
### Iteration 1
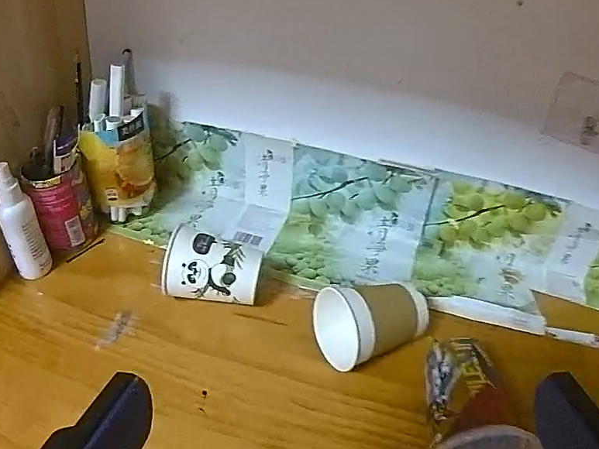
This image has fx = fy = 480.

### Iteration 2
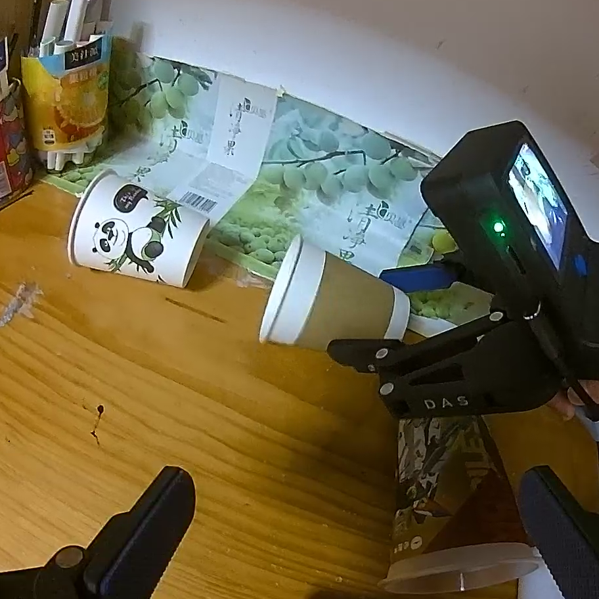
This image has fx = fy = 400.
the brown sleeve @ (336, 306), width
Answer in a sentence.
The physical width of the brown sleeve @ (336, 306) comes out to 5.6 cm.
